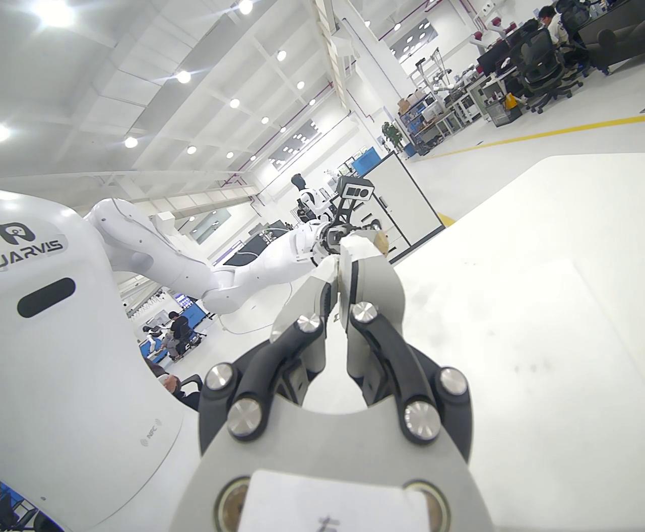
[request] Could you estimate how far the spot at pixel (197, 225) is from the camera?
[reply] about 615.9 centimetres
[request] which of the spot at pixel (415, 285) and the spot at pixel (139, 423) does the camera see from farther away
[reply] the spot at pixel (415, 285)
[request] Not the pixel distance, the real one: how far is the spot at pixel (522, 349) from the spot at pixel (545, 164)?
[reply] about 53.7 centimetres
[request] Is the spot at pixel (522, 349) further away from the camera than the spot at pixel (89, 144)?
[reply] no
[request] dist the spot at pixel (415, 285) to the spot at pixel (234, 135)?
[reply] about 636.5 centimetres
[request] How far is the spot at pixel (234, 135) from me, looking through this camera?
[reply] about 565.8 centimetres
